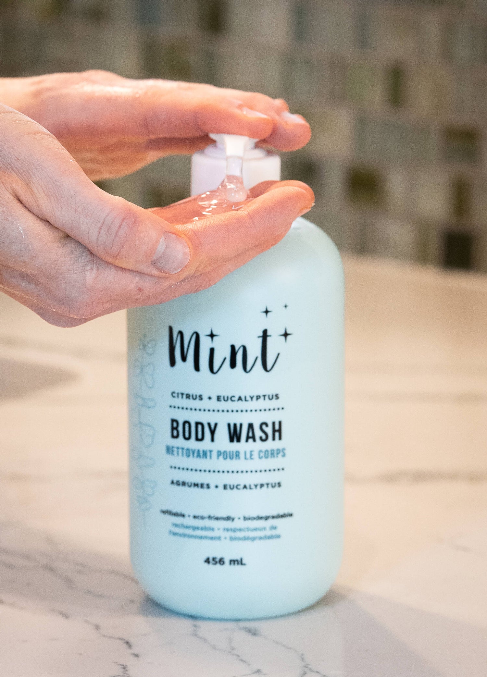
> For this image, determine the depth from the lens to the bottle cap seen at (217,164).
45.6 cm.
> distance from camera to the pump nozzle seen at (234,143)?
45.6 cm.
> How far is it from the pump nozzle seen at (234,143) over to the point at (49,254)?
8.5 cm.
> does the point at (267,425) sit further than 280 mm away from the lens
Yes.
